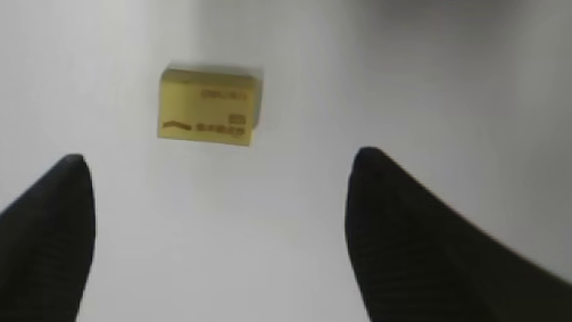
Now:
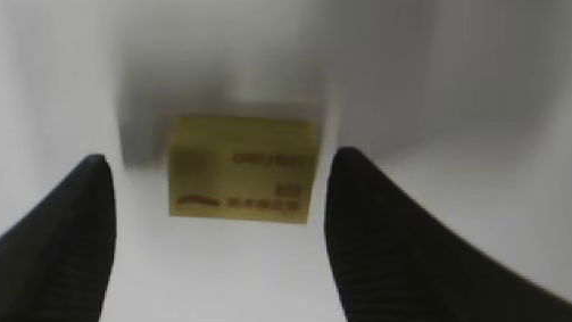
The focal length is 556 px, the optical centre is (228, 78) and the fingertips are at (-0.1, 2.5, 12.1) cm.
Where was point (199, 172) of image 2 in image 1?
[178, 104]
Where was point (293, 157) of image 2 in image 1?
[240, 93]
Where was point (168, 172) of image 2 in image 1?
[158, 103]
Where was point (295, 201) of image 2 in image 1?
[241, 128]
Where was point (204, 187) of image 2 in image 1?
[181, 115]
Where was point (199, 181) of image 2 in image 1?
[178, 110]
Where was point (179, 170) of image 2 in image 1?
[165, 101]
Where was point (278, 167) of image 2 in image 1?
[230, 101]
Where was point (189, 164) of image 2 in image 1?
[172, 97]
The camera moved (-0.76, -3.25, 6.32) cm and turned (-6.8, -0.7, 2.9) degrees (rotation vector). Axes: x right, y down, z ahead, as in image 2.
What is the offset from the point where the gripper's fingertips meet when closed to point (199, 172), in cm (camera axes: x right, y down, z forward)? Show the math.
In image 1: (178, 104)
Lens distortion: small
Corrected for the turn = (178, 104) rotated by (6.8, 0.7, -2.9) degrees = (184, 40)
Shift in y = 40 - 172 = -132 px
Pixels from centre = 40 - 78 = -38 px
Depth = (focal length * move down - pixels from centre * move ahead) / shift = (556 * (-3.25) - (-38) * 6.32) / (-132) = (-1807 - (-240.16)) / (-132) = -1566.84 / (-132) = 11.9 cm
Right of the camera = (x - centre x) * depth / focal length = (199 - 228) * 11.9 / 556 = -0.6 cm
Down from the camera = (y - centre y) * depth / focal length = (172 - 78) * 11.9 / 556 = 2.0 cm
From the fingertips = (right, down, depth) - fingertips = (-0.6, 2.0, 11.9) - (-0.1, 2.5, 12.1) = (-0.5, -0.5, -0.2) cm
Between the fingers? yes
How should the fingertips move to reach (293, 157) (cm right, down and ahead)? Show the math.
In image 1: (240, 93)
Lens distortion: small
Corrected for the turn = (240, 93) rotated by (6.8, 0.7, -2.9) degrees = (246, 26)
Shift in y = 26 - 157 = -131 px
Pixels from centre = 26 - 78 = -52 px
Depth = (focal length * move down - pixels from centre * move ahead) / shift = (556 * (-3.25) - (-52) * 6.32) / (-131) = (-1807 - (-328.64)) / (-131) = -1478.36 / (-131) = 11.3 cm
Right of the camera = (x - centre x) * depth / focal length = (293 - 228) * 11.3 / 556 = 1.3 cm
Down from the camera = (y - centre y) * depth / focal length = (157 - 78) * 11.3 / 556 = 1.6 cm
From the fingertips = (right, down, depth) - fingertips = (1.3, 1.6, 11.3) - (-0.1, 2.5, 12.1) = (1.4, -0.9, -0.8) cm
Between the fingers? maybe
